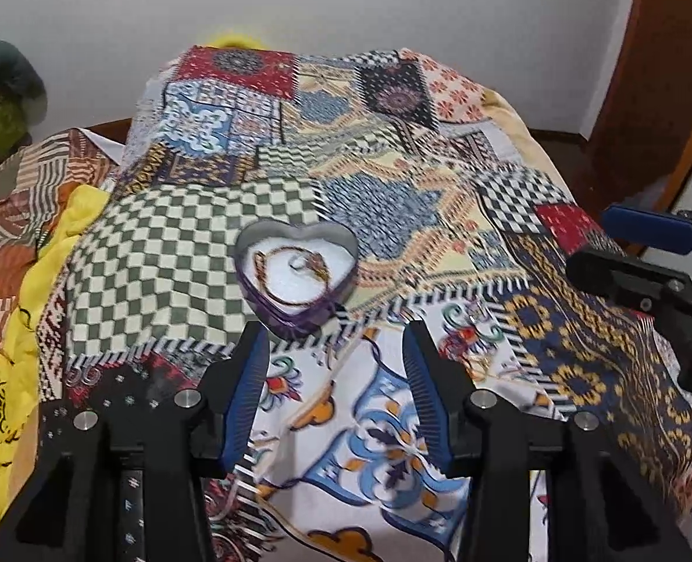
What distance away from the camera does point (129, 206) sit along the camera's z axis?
310mm

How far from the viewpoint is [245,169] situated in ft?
1.37

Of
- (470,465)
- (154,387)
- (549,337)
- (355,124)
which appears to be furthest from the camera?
(355,124)

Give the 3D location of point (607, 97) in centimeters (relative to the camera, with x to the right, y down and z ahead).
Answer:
(157.2, -102.3, 148.0)

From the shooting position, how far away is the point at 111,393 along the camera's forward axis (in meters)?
0.21

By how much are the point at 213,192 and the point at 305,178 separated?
100mm

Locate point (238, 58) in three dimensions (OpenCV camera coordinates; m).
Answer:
(-0.226, -0.461, 0.621)

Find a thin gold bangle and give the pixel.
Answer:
(277, 283)

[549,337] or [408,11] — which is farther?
[408,11]

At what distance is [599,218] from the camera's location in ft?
4.60

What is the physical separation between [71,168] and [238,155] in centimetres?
62.1

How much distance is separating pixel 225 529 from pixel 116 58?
158.9 cm

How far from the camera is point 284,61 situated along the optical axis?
655 millimetres

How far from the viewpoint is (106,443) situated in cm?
6.1

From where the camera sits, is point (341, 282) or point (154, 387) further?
point (341, 282)

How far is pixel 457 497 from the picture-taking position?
15.3 centimetres

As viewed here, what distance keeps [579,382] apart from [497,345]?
69 millimetres

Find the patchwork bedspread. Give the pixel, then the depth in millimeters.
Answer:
(196, 260), 293 millimeters

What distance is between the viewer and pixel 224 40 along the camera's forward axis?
3.573 feet
